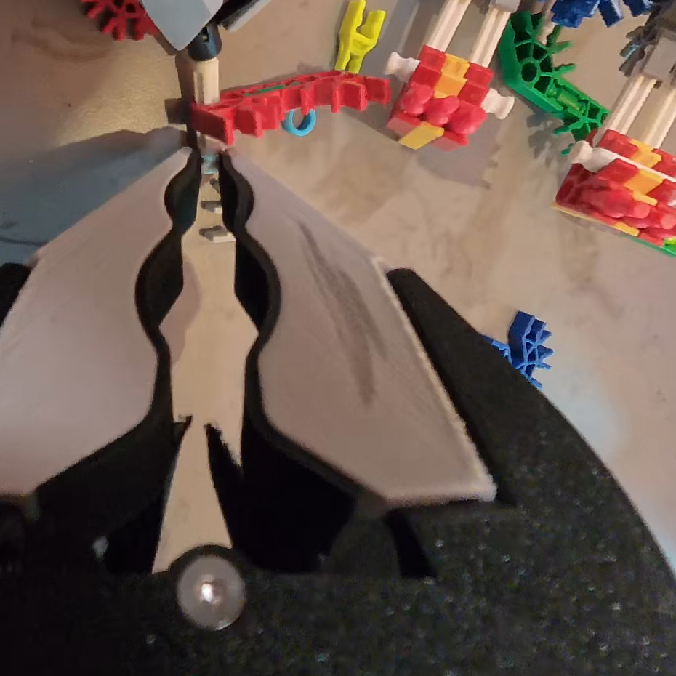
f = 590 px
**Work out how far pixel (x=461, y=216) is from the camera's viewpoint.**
8.3 in.

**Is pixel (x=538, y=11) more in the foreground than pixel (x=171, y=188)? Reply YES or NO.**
NO.

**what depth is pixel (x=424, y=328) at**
3.6 in.

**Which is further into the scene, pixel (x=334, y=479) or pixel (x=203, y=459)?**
Pixel (x=203, y=459).

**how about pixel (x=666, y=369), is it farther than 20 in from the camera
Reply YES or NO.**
NO.

